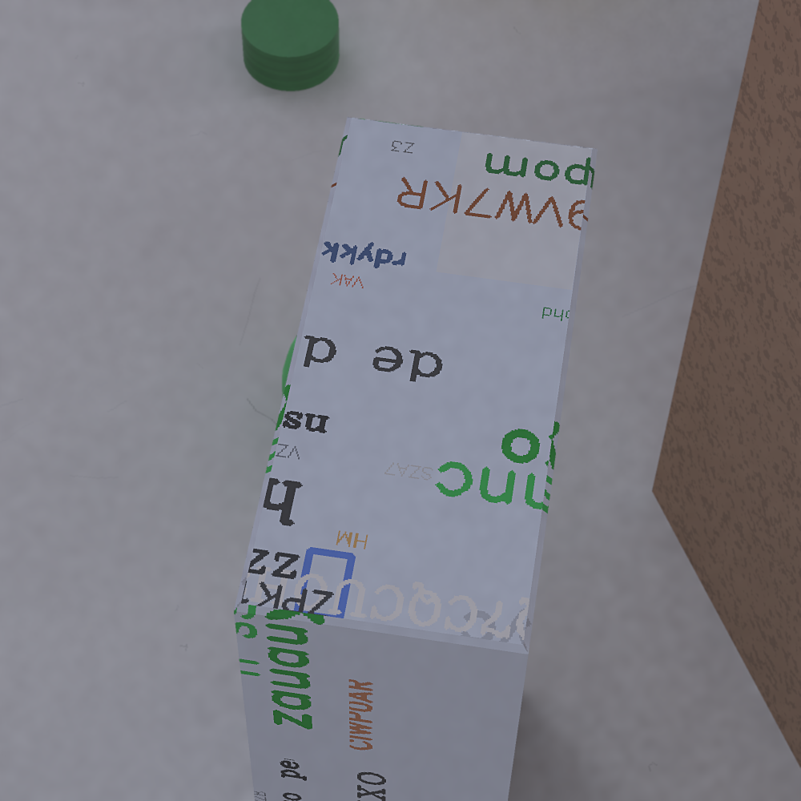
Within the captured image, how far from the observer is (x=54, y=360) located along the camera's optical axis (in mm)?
502

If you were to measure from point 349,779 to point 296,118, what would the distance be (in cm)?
27.9

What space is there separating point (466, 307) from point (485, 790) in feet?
0.226

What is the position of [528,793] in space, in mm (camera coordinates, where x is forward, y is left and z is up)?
(440, -27, -84)

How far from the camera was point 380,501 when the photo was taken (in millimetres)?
270

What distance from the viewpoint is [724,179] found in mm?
388

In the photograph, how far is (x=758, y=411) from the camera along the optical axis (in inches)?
15.99

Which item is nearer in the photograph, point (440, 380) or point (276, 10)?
point (440, 380)

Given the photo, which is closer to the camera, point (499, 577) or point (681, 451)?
point (499, 577)

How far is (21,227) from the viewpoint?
0.524 m

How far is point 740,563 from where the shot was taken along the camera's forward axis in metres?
0.442

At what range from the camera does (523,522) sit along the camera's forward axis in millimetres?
269

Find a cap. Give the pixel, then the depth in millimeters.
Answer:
[290,42], 543 millimeters

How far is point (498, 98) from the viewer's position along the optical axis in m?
0.551

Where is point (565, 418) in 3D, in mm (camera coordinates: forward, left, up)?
(494, -39, -4)

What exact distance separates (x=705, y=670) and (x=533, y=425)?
195 mm

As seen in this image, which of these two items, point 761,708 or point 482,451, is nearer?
point 482,451

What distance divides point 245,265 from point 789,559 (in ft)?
0.557
